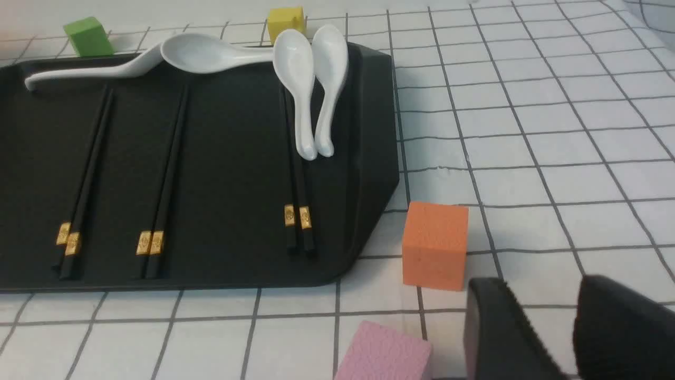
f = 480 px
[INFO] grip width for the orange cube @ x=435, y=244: 3.5 centimeters
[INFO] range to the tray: 38.2 centimeters
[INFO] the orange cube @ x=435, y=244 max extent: 5.0 centimeters
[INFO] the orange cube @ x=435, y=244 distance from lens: 26.4 centimeters
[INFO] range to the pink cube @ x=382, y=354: 22.7 centimeters
